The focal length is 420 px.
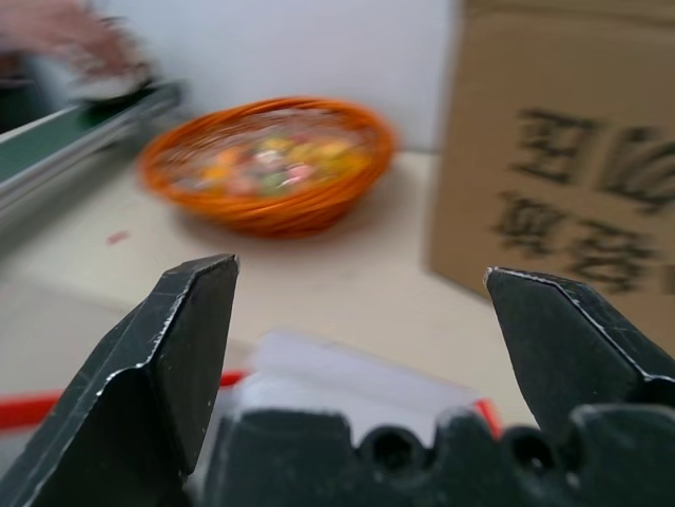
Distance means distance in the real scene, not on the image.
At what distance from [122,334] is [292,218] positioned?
31.5cm

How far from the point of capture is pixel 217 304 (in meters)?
0.09

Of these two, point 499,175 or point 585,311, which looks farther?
point 499,175

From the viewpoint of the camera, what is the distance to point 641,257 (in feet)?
0.82

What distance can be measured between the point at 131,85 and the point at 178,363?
2.028ft

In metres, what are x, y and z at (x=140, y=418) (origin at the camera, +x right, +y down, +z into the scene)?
(-0.029, 0.025, 0.060)

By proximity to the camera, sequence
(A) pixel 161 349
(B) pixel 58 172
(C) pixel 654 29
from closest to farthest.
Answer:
(A) pixel 161 349, (C) pixel 654 29, (B) pixel 58 172

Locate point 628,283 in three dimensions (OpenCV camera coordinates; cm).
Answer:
(18.6, 2.0, 26.1)

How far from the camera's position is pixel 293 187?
0.42 metres

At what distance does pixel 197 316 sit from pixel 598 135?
0.26 metres

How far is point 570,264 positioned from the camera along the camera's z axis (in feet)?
0.93

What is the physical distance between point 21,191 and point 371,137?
37.1cm

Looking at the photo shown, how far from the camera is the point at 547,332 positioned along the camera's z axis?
0.258 ft

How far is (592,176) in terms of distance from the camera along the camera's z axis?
25.2 cm

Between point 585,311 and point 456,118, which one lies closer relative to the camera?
point 585,311

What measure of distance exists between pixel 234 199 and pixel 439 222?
17.8 cm

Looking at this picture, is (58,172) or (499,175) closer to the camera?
(499,175)

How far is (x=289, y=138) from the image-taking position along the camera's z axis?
49.4cm

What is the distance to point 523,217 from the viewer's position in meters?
0.29

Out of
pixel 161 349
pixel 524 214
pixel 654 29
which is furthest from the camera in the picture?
pixel 524 214

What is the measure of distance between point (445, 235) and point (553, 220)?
0.09m

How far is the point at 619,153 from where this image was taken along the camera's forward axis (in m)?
0.24

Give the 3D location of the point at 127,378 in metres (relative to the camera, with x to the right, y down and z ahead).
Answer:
(-0.029, 0.018, 0.057)
